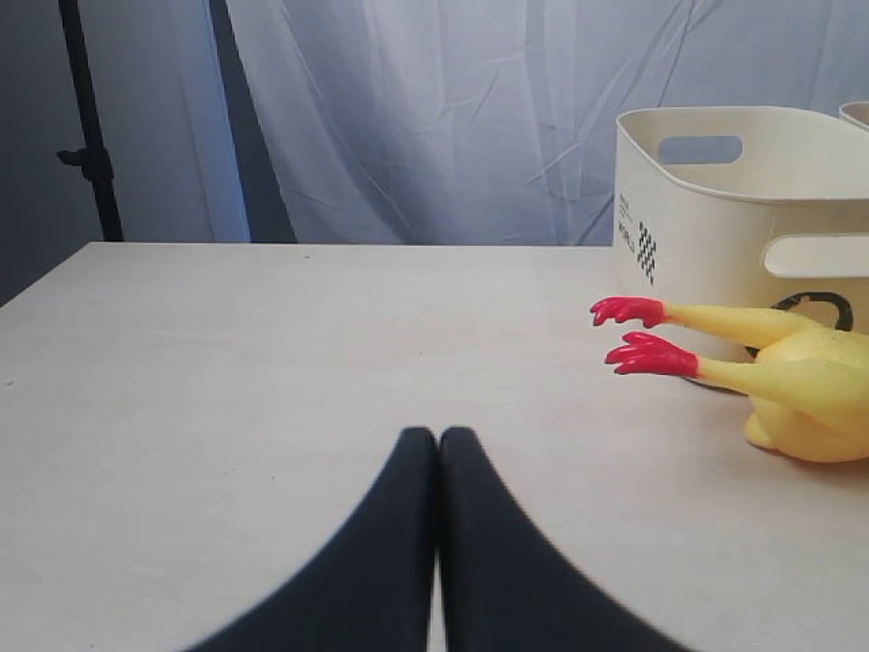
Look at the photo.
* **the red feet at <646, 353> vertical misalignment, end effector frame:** 8.1 cm down.
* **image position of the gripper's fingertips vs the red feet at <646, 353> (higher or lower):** Lower.
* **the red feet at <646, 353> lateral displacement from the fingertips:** 11.1 cm right.
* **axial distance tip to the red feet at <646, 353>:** 21.9 cm.
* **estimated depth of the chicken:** 35.2 cm.
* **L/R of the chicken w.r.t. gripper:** Right.
